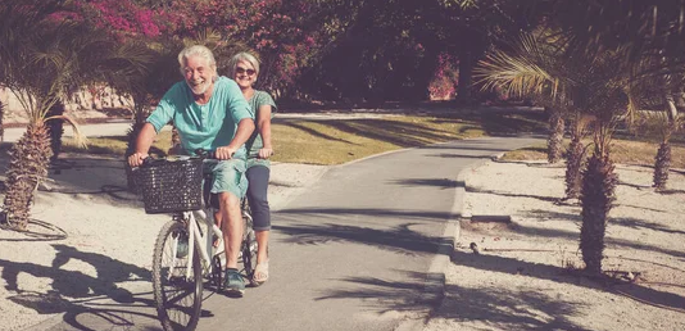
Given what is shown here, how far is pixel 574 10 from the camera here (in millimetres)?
4500

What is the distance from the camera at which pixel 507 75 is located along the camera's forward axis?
358 inches

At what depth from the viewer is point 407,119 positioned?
34.8 meters

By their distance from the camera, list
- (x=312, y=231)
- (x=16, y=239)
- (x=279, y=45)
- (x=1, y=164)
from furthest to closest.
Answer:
(x=279, y=45) → (x=1, y=164) → (x=312, y=231) → (x=16, y=239)

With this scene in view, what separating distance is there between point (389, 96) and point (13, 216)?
42250 millimetres

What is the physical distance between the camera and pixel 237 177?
18.8ft

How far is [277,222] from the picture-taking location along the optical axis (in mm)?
11235

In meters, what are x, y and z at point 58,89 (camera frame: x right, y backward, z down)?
(-3.64, -9.60, -0.98)

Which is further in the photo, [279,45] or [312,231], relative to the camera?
[279,45]

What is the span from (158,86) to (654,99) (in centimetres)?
801

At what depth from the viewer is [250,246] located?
6.62 m

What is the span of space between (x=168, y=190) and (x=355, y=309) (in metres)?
2.18

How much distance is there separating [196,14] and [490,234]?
51.8 ft

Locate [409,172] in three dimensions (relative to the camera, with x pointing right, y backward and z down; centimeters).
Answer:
(165, -1855, 17)

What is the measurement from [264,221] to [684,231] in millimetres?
8665

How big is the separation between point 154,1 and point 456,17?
1895cm

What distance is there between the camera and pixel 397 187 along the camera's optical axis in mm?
15602

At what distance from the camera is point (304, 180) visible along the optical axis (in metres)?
16.7

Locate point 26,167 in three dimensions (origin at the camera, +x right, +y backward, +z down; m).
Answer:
(-4.07, -9.62, 0.02)

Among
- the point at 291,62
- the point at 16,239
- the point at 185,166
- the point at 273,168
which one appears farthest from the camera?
the point at 291,62

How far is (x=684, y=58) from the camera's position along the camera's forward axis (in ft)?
15.2

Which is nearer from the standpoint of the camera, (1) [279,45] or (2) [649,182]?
(2) [649,182]

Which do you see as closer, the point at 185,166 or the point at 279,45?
the point at 185,166
